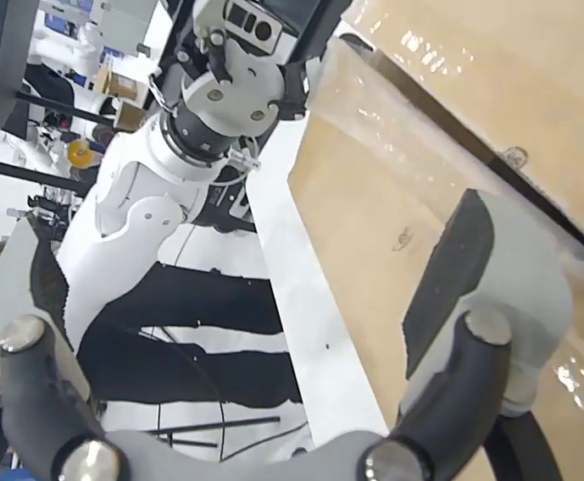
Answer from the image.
Point (506, 254) and point (280, 284): which is further from the camera? Point (280, 284)
Compared with point (6, 58), is point (527, 81) closer to the camera? Yep
which is nearer, point (203, 107) or point (511, 19) Point (511, 19)
Roughly how far is point (511, 19) from point (6, 58) in the actual scene? 771mm
